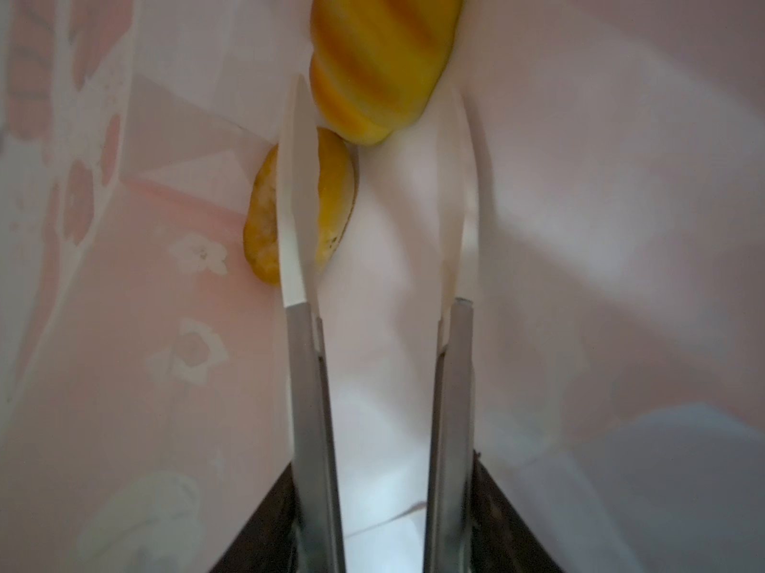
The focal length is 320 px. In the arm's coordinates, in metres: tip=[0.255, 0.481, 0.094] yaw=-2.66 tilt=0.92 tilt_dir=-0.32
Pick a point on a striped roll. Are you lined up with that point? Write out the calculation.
Striped roll: at (379, 64)
Where the gripper would land if it went straight down: (381, 472)
Error right in the picture ≈ -0.015 m
Error up in the picture ≈ 0.146 m
Picture right, in the arm's axes = (cos(yaw), sin(yaw)) = (cos(-2.66), sin(-2.66)) = (-0.886, -0.463)
Picture up, in the arm's axes = (-sin(yaw), cos(yaw)) = (0.463, -0.886)
Move = error right * picture right + error up * picture up = -0.015 * (-0.886, -0.463) + 0.146 * (0.463, -0.886) = (0.081, -0.122) m
New position = tip + move = (0.255, 0.481) + (0.081, -0.122) = (0.336, 0.359) m
Length of the move = sqrt(0.081^2 + (-0.122)^2) = 0.146 m
Lined up (within 0.02 m)? 0.146 >= 0.02, so no
